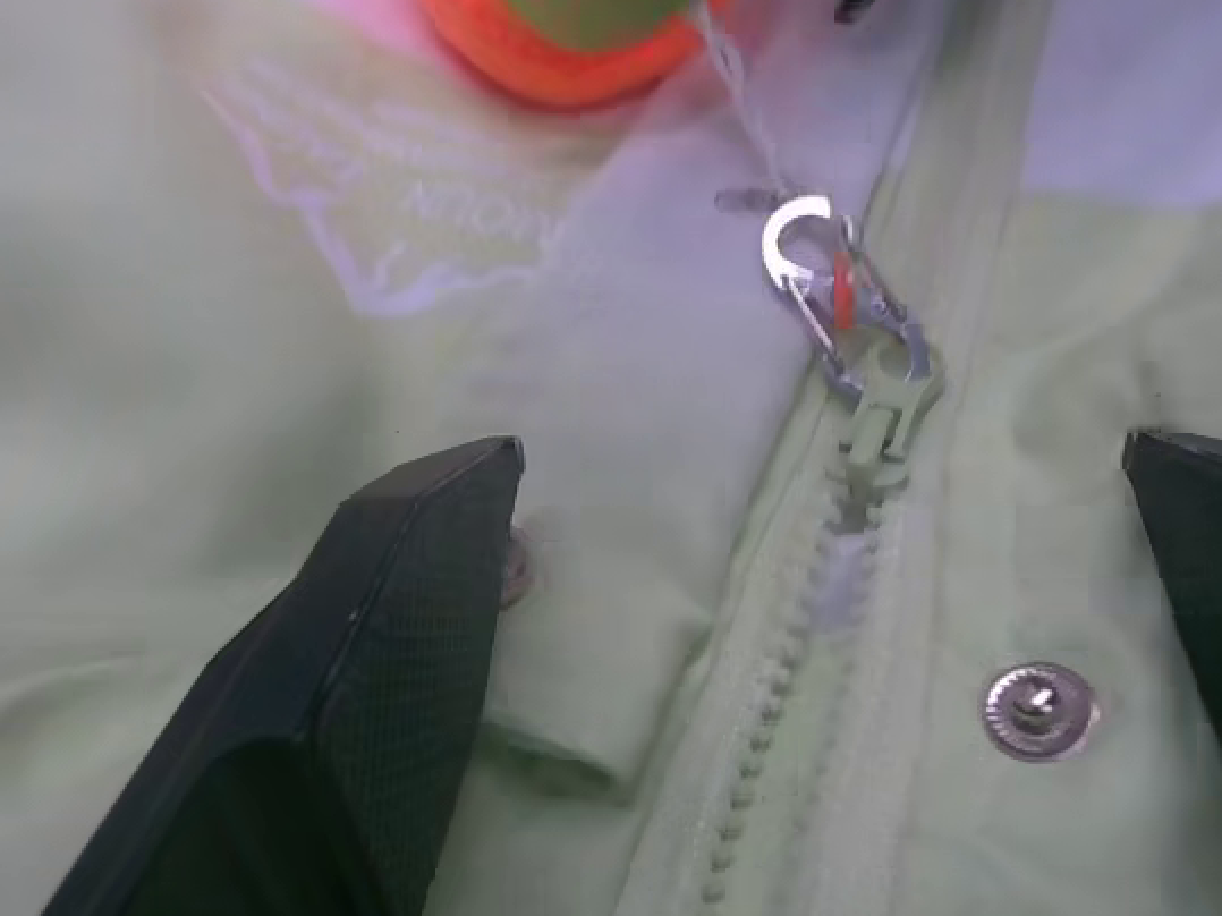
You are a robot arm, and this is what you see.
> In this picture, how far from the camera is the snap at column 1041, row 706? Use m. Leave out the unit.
0.090
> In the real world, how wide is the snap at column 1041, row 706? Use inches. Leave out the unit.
0.4
